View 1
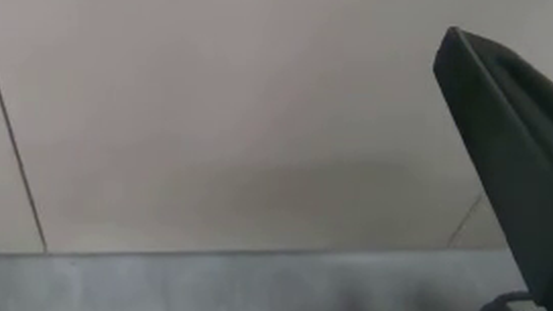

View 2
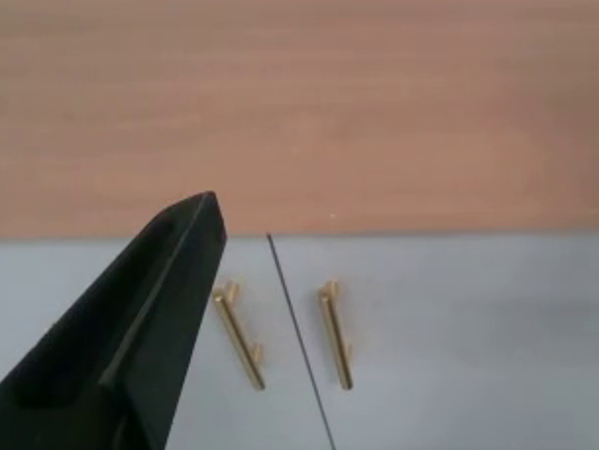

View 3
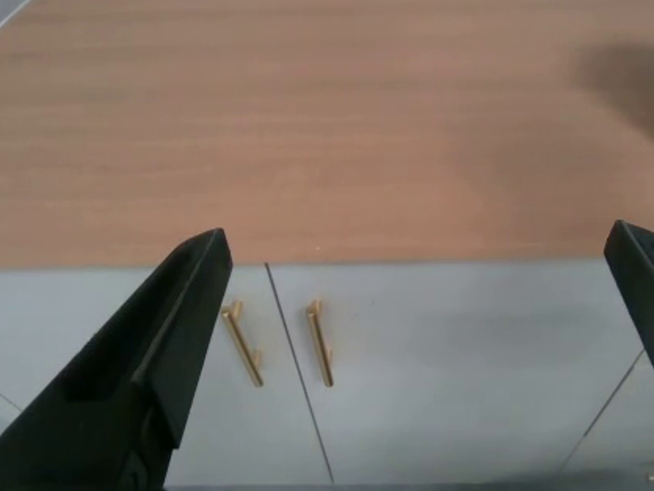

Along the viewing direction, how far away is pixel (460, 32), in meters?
It's 0.685 m away.
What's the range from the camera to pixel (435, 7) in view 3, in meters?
Its depth is about 0.743 m.
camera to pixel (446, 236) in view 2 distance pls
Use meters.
It's roughly 0.430 m from the lens.
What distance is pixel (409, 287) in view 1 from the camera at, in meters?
That's 0.823 m.
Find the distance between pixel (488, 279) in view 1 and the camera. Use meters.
0.846 m from the camera.
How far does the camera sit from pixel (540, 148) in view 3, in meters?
About 0.495 m.
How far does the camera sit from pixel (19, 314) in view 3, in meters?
It's roughly 0.537 m from the lens.
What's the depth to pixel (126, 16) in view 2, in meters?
Estimated at 0.641 m.
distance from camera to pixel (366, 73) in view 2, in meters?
Maybe 0.529 m.
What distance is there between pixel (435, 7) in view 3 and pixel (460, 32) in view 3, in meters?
The distance is about 0.086 m.
